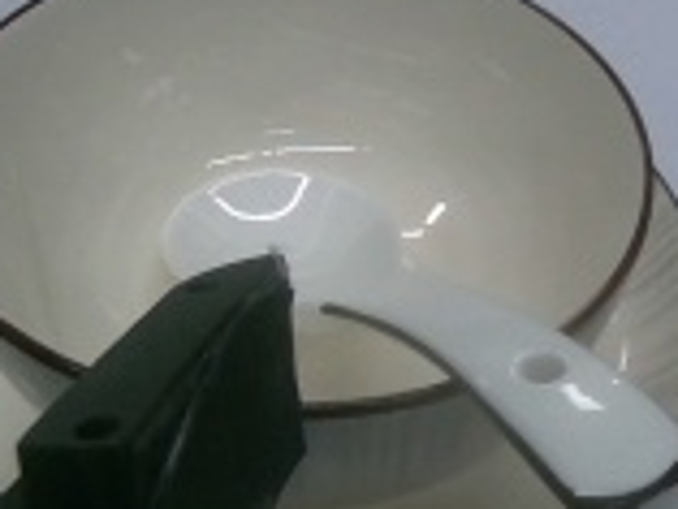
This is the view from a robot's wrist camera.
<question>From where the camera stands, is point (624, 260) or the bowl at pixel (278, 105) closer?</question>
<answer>point (624, 260)</answer>
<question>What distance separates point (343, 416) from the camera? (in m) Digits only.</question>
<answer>0.124</answer>
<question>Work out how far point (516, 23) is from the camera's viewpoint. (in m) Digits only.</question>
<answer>0.184</answer>
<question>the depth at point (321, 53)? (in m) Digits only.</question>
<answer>0.198</answer>
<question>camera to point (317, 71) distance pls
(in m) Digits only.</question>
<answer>0.199</answer>
